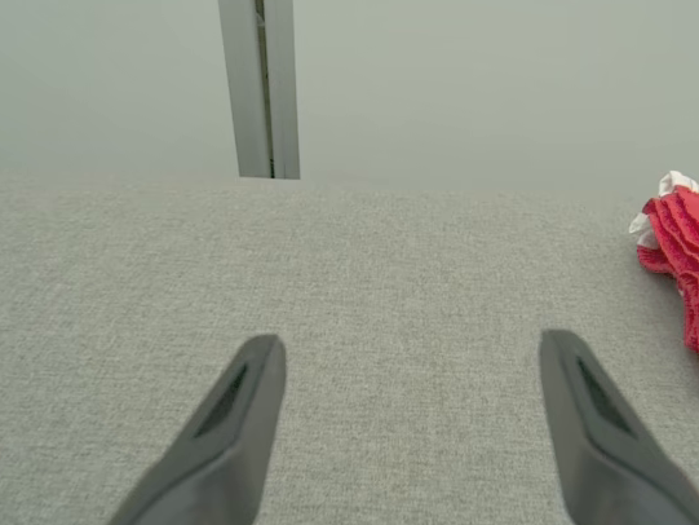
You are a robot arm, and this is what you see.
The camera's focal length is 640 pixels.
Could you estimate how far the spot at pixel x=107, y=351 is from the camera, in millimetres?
Around 283 mm.
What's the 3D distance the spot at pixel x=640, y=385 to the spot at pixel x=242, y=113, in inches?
I get 24 in.
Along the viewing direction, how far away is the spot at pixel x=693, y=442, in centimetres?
About 24 cm.
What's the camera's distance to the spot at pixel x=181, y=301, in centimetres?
32 cm, roughly.
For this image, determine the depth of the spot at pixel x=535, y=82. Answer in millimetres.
It's 713 mm away.
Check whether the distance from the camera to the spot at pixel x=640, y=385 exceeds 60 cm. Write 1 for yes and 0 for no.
0
